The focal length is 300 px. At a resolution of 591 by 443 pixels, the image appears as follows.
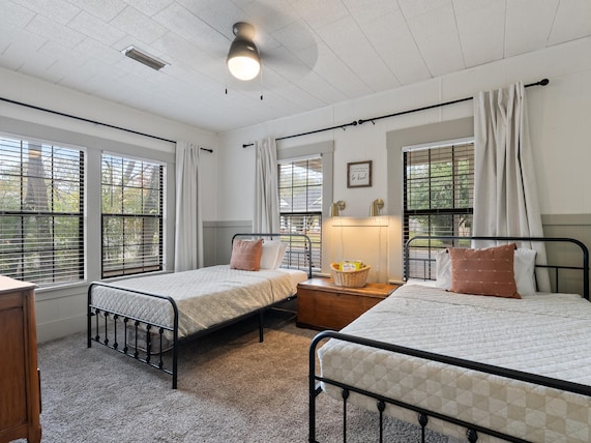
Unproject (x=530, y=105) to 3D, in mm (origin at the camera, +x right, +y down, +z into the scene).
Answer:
(2106, -1042, 2674)

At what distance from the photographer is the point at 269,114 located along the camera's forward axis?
4.18m

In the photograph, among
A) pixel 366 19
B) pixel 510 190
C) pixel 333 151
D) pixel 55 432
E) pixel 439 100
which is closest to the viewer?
pixel 55 432

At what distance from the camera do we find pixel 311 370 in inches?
55.5

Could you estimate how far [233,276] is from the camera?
11.0 ft

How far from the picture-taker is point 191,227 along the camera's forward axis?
451cm

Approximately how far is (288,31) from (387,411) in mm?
2525

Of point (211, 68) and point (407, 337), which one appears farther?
point (211, 68)

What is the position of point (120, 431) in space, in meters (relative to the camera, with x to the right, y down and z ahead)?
(-1.00, 1.20, 1.76)

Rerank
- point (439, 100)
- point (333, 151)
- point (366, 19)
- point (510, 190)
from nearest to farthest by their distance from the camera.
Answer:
point (366, 19) → point (510, 190) → point (439, 100) → point (333, 151)

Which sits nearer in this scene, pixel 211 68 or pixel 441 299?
pixel 441 299

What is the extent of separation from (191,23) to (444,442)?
10.2 feet

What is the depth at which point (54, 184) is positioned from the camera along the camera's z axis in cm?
336

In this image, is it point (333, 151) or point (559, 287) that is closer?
point (559, 287)

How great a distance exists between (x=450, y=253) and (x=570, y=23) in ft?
6.41

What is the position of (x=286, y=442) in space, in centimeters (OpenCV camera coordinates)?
(-5, 119, 163)

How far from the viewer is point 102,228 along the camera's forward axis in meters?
3.75

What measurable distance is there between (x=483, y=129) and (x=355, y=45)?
1422mm

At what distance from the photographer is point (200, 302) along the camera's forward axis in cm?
251

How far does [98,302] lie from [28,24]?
2280 millimetres

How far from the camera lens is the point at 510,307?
2.01 m

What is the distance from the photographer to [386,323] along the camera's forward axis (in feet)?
5.69

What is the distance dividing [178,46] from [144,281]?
2.20m
